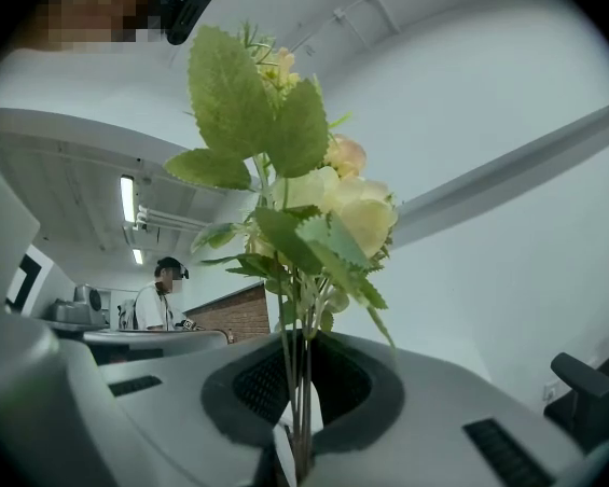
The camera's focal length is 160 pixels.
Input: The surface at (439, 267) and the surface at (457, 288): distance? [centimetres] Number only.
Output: 5.6
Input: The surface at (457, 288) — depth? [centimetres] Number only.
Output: 23.9
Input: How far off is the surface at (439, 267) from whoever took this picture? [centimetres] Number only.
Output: 26.6
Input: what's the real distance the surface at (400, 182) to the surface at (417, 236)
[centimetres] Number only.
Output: 12.6
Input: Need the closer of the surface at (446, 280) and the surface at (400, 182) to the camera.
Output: surface at (446, 280)
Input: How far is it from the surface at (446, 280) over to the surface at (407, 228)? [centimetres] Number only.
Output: 13.2
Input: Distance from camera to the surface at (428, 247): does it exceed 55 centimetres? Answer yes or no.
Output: no
